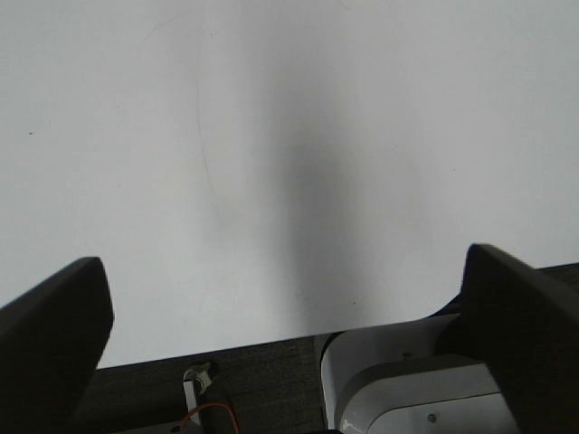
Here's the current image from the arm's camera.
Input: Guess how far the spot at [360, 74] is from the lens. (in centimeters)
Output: I'd say 32.5 centimeters.
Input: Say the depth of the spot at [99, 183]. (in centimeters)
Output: Depth: 31.9 centimeters.
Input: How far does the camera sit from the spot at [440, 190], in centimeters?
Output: The depth is 32.7 centimeters.
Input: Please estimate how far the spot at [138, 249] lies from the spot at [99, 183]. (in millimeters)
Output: 54 millimeters
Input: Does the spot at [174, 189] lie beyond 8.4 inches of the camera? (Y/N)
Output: Y
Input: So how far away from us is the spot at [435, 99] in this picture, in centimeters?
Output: I'd say 32.6 centimeters.
